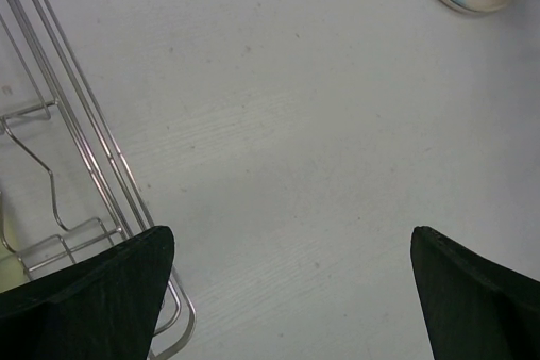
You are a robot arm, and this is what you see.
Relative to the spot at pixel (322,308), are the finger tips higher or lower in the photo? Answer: In the photo, the finger tips appear higher than the spot at pixel (322,308).
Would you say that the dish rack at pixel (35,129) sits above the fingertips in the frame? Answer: Yes.
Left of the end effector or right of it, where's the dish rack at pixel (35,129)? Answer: Left, I think.
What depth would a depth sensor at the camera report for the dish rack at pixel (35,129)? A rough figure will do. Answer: Maybe 0.32 metres.
